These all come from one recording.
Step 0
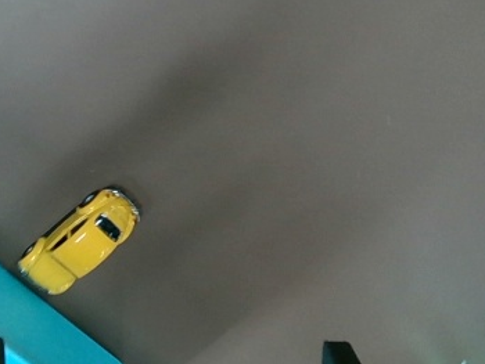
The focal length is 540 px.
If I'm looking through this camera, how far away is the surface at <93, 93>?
41.8 cm
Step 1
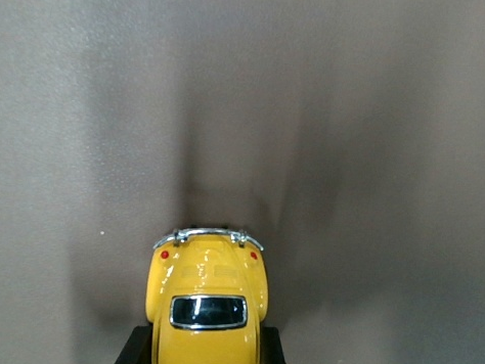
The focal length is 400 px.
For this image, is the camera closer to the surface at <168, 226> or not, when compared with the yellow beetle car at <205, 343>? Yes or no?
No
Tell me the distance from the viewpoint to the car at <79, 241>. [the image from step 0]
42.7 cm
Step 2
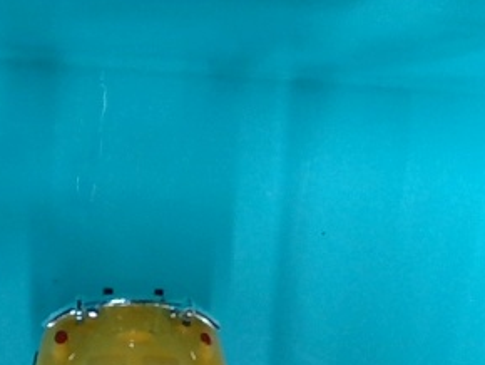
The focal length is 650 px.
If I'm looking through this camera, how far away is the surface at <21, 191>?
16.8 cm
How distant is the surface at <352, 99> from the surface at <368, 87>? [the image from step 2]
0.6 cm
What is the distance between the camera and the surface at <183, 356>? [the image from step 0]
53.8 cm
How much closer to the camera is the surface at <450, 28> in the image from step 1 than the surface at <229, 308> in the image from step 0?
37.8 cm
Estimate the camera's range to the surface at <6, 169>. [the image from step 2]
16.6 cm
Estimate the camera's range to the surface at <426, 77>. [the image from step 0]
48.8 cm
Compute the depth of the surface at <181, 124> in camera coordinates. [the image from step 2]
18.2 cm
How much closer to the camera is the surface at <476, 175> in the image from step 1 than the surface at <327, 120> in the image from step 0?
31.4 cm
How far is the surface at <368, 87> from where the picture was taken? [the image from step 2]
20.3 cm
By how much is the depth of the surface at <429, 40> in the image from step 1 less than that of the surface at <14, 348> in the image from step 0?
23.3 cm
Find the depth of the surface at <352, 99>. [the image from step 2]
20.2 cm
